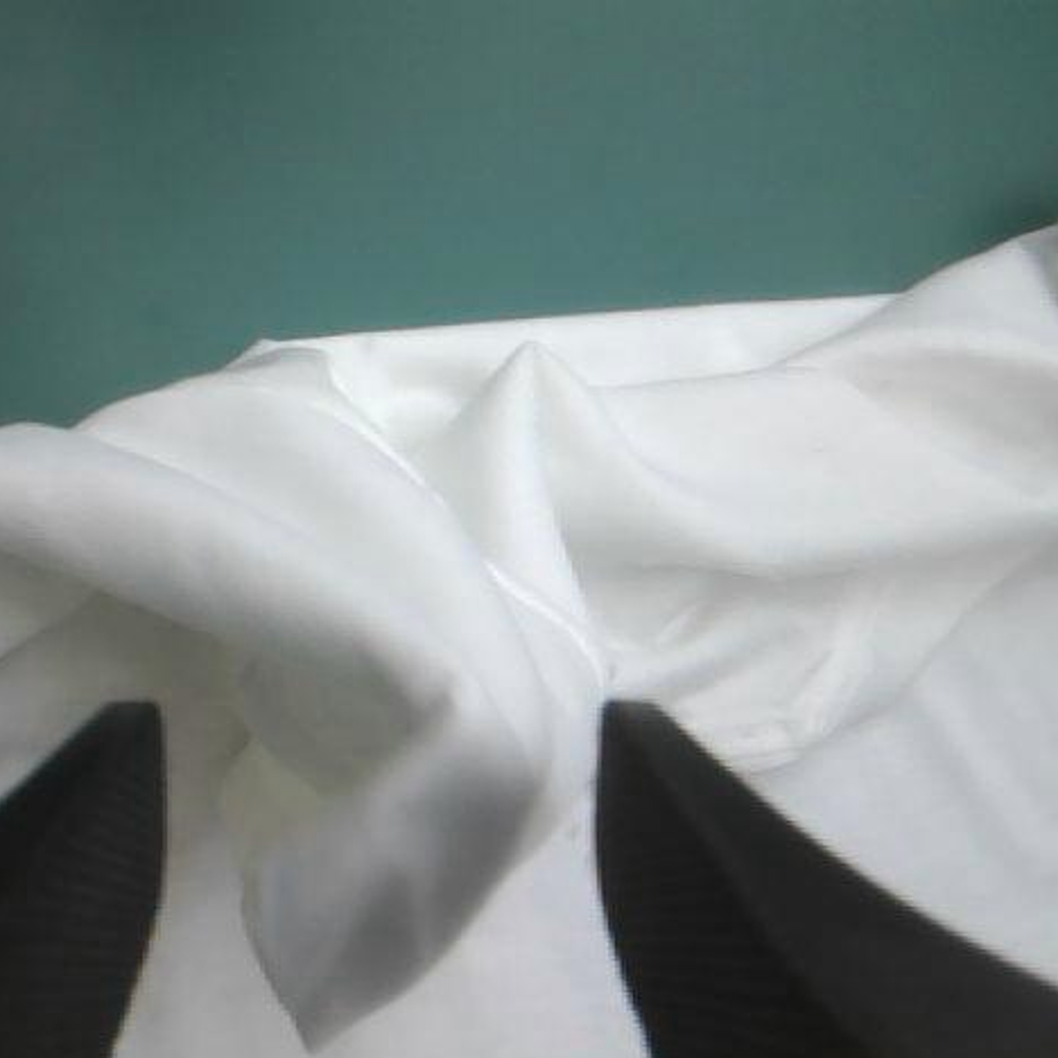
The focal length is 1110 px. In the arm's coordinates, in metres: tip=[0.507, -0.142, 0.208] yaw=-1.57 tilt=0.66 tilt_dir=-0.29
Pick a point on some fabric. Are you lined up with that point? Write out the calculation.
Fabric: pixel (824, 469)
Where the gripper would land, going straight down: (263, 786)
Gap right in the image ≈ 0.120 m
Gap up in the image ≈ 0.065 m
Image right, in the arm's axes = (cos(yaw), sin(yaw)) = (cos(-1.57), sin(-1.57)) = (0.001, -1.000)
Image up, in the arm's axes = (-sin(yaw), cos(yaw)) = (1.000, 0.001)
Move = gap right * image right + gap up * image up = 0.120 * (0.001, -1.000) + 0.065 * (1.000, 0.001) = (0.065, -0.120) m
Goal = tip + move = (0.507, -0.142) + (0.065, -0.120) = (0.572, -0.262) m
Distance to move = sqrt(0.065^2 + (-0.120)^2) = 0.136 m
Lined up (within 0.02 m)? 0.136 >= 0.02, so no
